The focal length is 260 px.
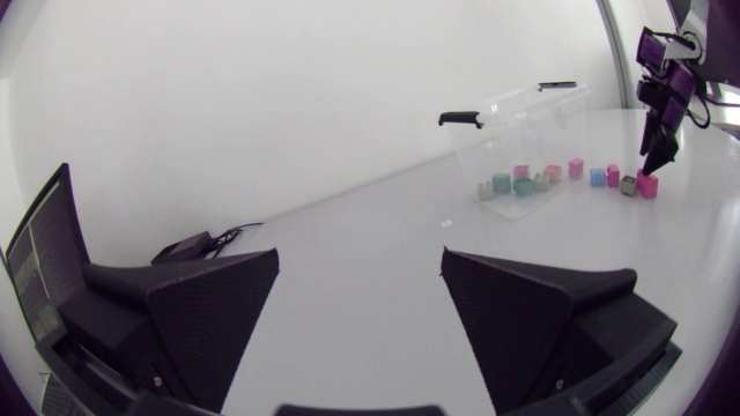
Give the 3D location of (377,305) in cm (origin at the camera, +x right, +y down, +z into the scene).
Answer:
(2.4, 15.5, 32.3)

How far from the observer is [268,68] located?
68.7cm

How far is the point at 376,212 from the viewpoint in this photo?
0.60 meters

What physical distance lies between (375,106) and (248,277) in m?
0.73

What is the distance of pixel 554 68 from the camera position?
2.434 feet

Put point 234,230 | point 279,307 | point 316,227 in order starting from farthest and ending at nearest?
point 234,230
point 316,227
point 279,307

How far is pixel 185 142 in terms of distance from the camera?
72.3 centimetres

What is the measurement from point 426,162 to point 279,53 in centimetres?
56.5

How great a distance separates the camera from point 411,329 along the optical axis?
0.867 ft

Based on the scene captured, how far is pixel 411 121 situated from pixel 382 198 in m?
0.27

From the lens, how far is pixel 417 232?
0.46m

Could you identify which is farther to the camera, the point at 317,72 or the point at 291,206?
the point at 291,206

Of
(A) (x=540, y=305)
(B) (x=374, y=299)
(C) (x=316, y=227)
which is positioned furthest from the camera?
(C) (x=316, y=227)

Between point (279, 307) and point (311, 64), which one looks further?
point (311, 64)

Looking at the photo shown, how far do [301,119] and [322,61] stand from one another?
0.18 m

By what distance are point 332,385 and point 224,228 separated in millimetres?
748

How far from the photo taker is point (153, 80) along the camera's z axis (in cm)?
64.2

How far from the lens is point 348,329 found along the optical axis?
0.30 meters

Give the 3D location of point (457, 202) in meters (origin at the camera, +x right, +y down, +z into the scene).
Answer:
(0.197, 0.029, 0.501)

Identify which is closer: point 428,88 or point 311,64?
point 311,64

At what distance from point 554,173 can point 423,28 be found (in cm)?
58.3

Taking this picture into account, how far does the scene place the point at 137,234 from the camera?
797mm

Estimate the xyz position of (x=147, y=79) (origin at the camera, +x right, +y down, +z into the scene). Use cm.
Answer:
(-74.4, -38.5, 63.6)
